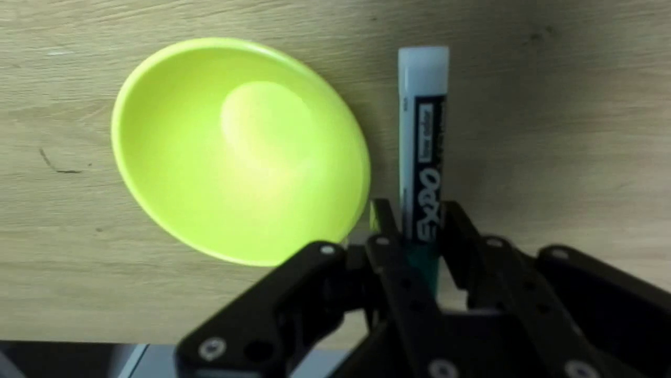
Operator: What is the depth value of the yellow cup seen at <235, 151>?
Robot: 319mm.
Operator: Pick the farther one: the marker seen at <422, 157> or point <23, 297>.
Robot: Point <23, 297>.
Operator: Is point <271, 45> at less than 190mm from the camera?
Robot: No.
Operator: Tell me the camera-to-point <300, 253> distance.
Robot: 120mm.
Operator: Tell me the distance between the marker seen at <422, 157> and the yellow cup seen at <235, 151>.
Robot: 213mm.
